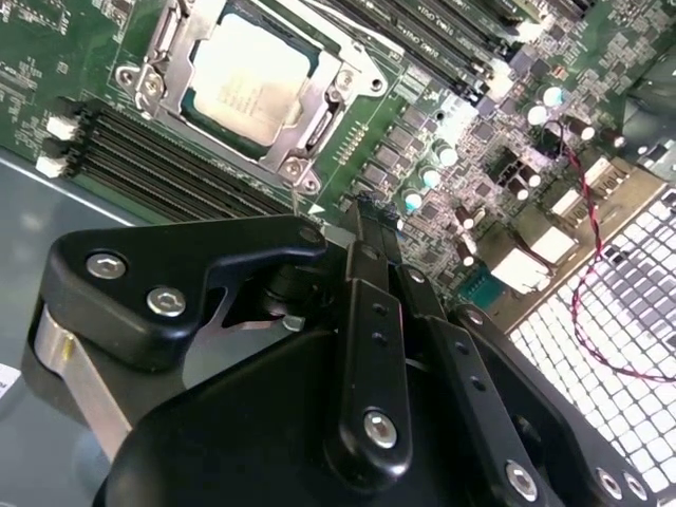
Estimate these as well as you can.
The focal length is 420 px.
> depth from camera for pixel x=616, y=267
170 millimetres
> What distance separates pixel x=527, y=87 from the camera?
181 millimetres
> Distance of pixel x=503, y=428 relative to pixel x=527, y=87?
158 millimetres
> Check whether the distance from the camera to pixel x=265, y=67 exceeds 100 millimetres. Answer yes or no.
yes
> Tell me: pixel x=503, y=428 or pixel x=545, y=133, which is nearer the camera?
pixel x=503, y=428
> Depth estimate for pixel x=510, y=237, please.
202 millimetres
